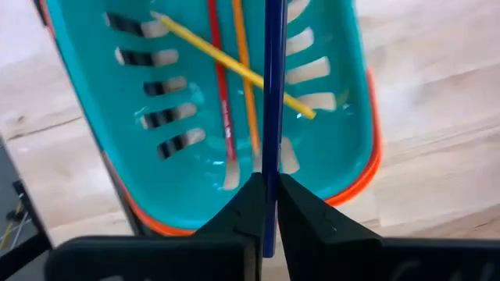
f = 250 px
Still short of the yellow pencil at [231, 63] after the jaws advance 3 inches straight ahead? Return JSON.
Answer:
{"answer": true}
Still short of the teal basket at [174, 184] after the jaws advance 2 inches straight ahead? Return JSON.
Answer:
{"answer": true}
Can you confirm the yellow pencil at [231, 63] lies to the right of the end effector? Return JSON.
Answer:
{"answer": false}
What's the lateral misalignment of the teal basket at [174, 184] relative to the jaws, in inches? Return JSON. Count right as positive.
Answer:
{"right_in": -3}
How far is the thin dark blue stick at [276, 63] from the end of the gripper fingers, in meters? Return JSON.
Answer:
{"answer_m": 0.05}
